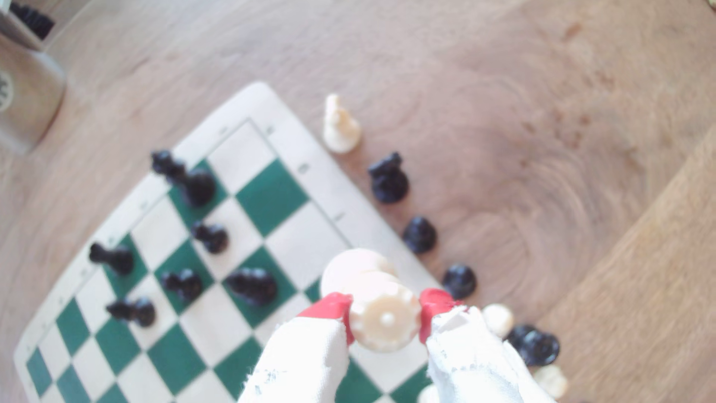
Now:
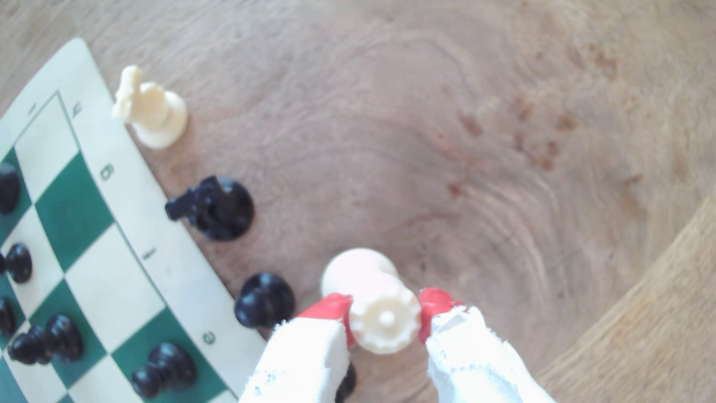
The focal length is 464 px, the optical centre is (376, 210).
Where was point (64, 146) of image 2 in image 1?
[261, 154]
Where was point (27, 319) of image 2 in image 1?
[218, 281]
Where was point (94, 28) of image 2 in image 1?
[274, 76]
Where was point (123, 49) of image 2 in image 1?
[303, 91]
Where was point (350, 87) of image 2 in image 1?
[457, 111]
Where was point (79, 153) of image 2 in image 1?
[278, 158]
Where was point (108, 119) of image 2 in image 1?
[299, 135]
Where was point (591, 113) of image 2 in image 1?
[599, 113]
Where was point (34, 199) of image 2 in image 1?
[232, 192]
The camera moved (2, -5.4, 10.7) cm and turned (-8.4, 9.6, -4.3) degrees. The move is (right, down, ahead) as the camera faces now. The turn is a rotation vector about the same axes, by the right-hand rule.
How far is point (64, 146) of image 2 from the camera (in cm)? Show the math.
Same point in image 1: (261, 154)
Lens distortion: too large to triangulate
Depth ≈ 14.8 cm
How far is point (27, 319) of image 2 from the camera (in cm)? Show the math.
Same point in image 1: (218, 281)
Lens distortion: too large to triangulate
Depth ≈ 13.9 cm
